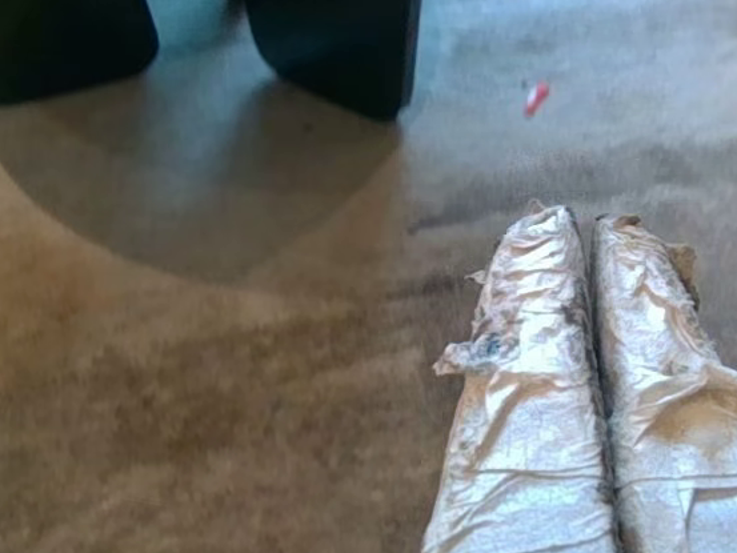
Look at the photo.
**Question:** Can you tell if the spot at (65, 25) is more than 170 cm away from the camera? (yes/no)
**Answer:** No.

**Question:** Check whether the distance from the camera to the spot at (161, 389) exceeds 40 cm. (yes/no)
**Answer:** Yes.

**Question:** Is the spot at (152, 19) less than 60 cm from the camera? (yes/no)
**Answer:** No.

**Question:** The spot at (357, 15) — depth (cm)? No need to be exact. Leave out the unit.
**Answer:** 101

**Question:** Compute the depth of the spot at (113, 168) in camera coordinates. Give it in cm. No need to be exact. Leave out the unit.
**Answer:** 112

**Question:** Distance of the spot at (153, 81) from camera < 100 cm? (yes/no)
**Answer:** No.

**Question:** If I drew a straight line from the spot at (200, 20) to the spot at (153, 81), how long would it be (cm)? No need to be exact. Leave out the unit.
**Answer:** 15

**Question:** What's the depth to the spot at (200, 20) (cm)? No need to be exact. Leave out the unit.
**Answer:** 132

